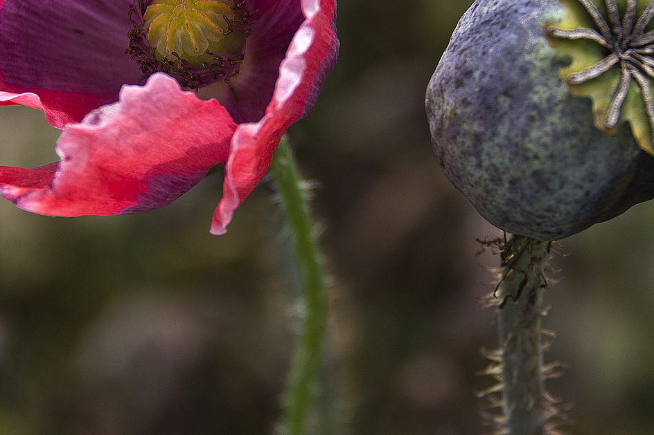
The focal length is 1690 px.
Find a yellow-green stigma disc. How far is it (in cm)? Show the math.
Pixel: (192, 21)
Edges: (145, 10), (242, 35)
Span in pixels = √((242 - 145)² + (35 - 10)²) = 100 px
Actual span ≈ 1.6 cm
Depth = focal length × actual span / span in pixels = 1690 × 1.6 / 100 = 27.0 cm
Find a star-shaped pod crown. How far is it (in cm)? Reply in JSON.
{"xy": [638, 44], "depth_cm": 21.8}
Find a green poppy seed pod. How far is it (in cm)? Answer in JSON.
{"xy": [558, 79], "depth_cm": 21.8}
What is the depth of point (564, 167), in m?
0.22
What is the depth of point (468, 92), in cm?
22.4
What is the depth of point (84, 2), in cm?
28.1
